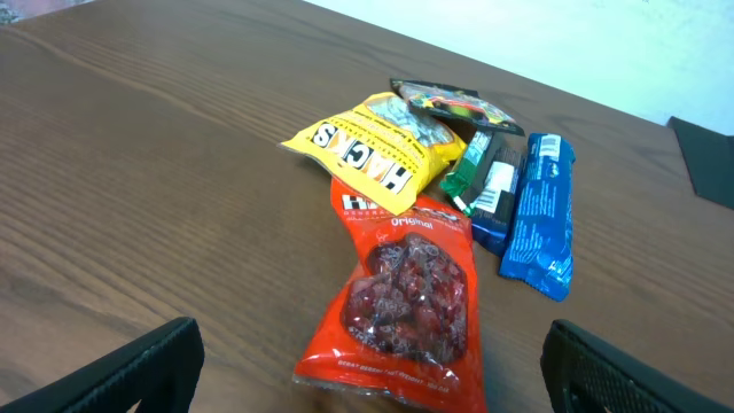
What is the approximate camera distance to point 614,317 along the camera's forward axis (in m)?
0.281

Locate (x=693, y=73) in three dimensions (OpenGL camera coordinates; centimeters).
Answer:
(44.0, 18.1, -50.2)

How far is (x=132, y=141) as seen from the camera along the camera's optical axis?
0.315 m

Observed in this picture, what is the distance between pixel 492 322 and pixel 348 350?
0.115m

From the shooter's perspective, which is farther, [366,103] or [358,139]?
[366,103]

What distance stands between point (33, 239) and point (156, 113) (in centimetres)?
15.5

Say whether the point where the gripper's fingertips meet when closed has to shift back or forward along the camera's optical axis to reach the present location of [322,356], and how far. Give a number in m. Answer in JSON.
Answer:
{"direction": "forward", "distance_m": 0.099}

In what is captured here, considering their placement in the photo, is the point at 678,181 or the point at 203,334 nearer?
the point at 203,334

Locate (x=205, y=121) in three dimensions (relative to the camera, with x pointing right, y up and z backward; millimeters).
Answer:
(-156, 82, -352)

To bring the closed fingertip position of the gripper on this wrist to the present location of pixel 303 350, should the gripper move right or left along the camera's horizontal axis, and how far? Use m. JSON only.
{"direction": "left", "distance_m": 0.039}

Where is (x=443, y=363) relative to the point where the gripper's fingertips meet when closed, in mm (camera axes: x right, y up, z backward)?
(41, -51, -106)

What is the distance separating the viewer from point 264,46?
475 millimetres

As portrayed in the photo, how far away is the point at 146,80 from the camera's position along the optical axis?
1.238 ft

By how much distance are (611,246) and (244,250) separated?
0.316m

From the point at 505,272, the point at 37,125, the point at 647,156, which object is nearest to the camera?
the point at 505,272

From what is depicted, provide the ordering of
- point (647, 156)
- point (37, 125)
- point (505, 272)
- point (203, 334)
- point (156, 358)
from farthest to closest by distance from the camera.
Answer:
point (647, 156)
point (37, 125)
point (505, 272)
point (203, 334)
point (156, 358)

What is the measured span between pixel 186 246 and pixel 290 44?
34.1 centimetres

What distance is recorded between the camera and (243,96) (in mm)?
390

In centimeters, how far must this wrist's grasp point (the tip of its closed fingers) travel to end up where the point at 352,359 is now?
10.9

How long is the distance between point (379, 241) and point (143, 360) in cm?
17.1

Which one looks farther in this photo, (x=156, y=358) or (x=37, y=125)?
(x=37, y=125)

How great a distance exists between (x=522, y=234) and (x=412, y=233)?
96mm

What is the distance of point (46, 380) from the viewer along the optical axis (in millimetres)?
188

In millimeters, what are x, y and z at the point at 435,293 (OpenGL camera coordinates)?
(39, -51, -221)

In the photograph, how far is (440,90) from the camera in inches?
16.33

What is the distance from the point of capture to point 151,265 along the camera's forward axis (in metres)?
0.241

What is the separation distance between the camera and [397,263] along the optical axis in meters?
0.227
